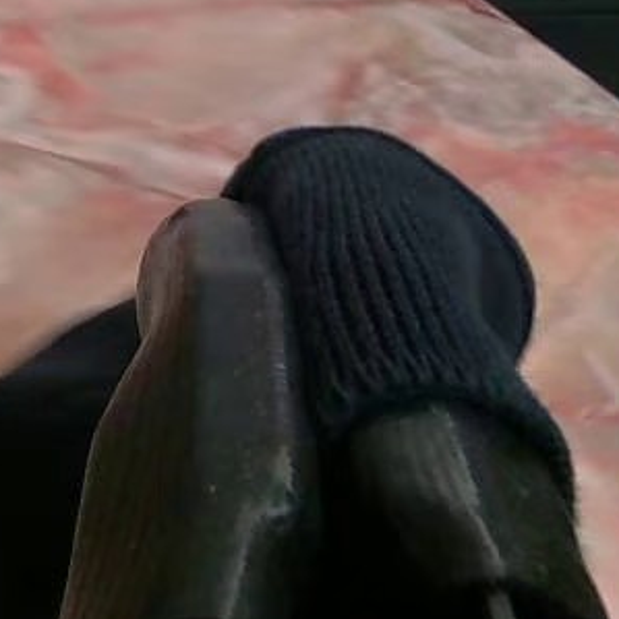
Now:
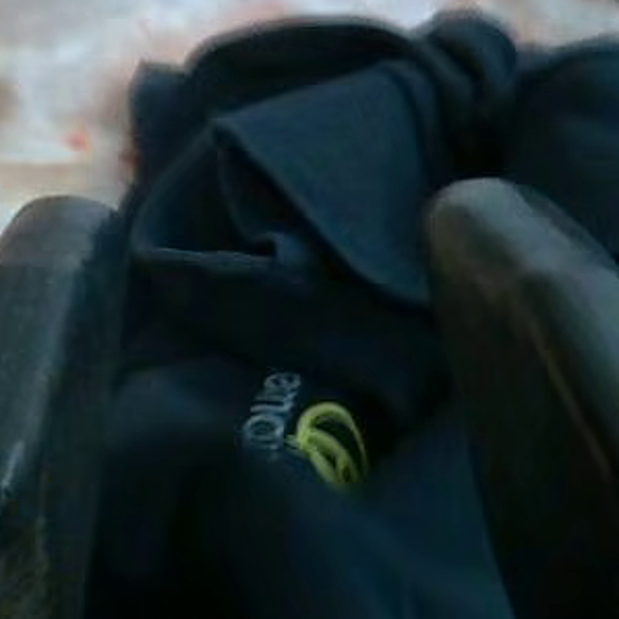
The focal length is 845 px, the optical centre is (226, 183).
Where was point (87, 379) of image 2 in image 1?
on the gripper
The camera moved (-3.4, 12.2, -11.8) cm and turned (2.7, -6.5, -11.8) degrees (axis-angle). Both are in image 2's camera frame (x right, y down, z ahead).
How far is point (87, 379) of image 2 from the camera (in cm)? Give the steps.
Same point in image 1: it moves with the camera, so can't triangulate
Depth: about 7.3 cm
